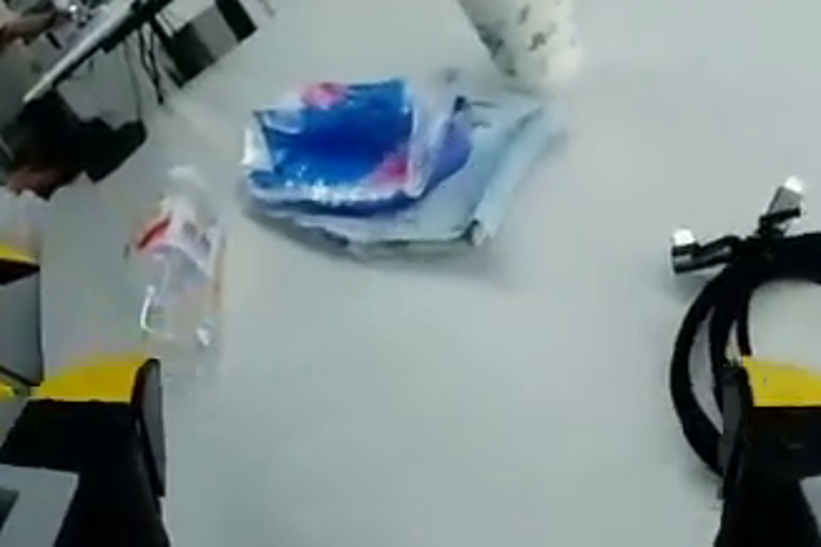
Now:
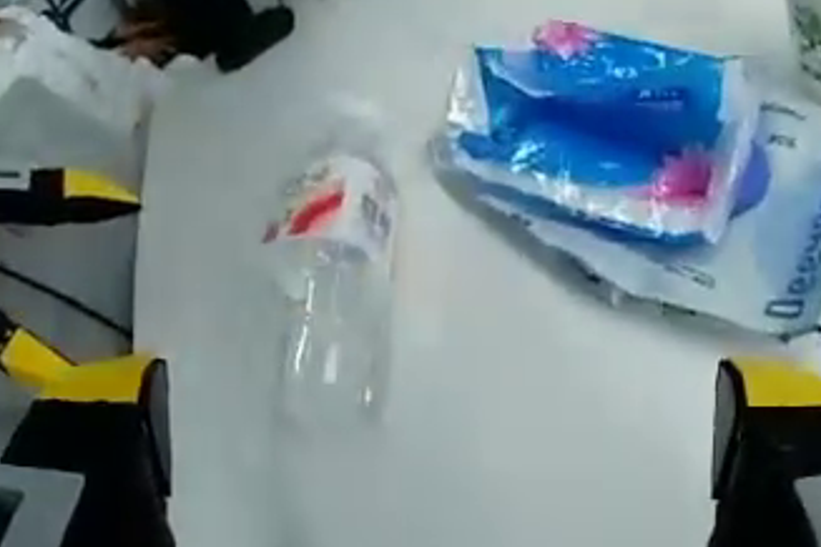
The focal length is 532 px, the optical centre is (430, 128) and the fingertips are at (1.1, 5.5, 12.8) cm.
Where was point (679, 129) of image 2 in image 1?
[388, 130]
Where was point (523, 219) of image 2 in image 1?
[296, 218]
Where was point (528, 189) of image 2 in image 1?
[296, 197]
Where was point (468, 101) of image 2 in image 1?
[254, 149]
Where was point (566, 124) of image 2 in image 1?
[321, 149]
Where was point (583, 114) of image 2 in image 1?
[329, 138]
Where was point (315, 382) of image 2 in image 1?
[162, 339]
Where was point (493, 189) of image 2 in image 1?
[275, 204]
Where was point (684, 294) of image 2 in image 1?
[398, 233]
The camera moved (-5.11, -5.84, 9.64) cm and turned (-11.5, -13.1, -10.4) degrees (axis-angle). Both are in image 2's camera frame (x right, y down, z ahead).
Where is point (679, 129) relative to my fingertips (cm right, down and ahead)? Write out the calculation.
Match in image 1: (388, 130)
Lens distortion: too large to triangulate
Depth ≈ 19.7 cm
Right of the camera ≈ 10.0 cm
Down from the camera ≈ 0.0 cm
Offset = (right, down, depth) - fingertips = (10.0, 0.0, 19.7) - (1.1, 5.5, 12.8) = (8.9, -5.5, 6.9) cm
Would the fingertips close on that exact spot? no
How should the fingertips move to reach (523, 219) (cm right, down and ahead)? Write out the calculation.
Match in image 1: (296, 218)
Lens distortion: small
Corrected for the turn = (296, 218) rotated by (11.5, 13.1, 10.4) degrees = (417, 96)
Disparity in y = 96 - 219 = -123 px
Pixels from centre = 96 - 128 = -32 px
Depth = (focal length * move down - pixels from centre * move ahead) / disparity = (532 * (-5.84) - (-32) * 9.64) / (-123) = (-3106.88 - (-308.48)) / (-123) = -2798.4 / (-123) = 22.8 cm
Right of the camera ≈ 4.1 cm
Down from the camera ≈ 4.0 cm
Offset = (right, down, depth) - fingertips = (4.1, 4.0, 22.8) - (1.1, 5.5, 12.8) = (3.0, -1.5, 10.0) cm
Would the fingertips close on that exact spot? no
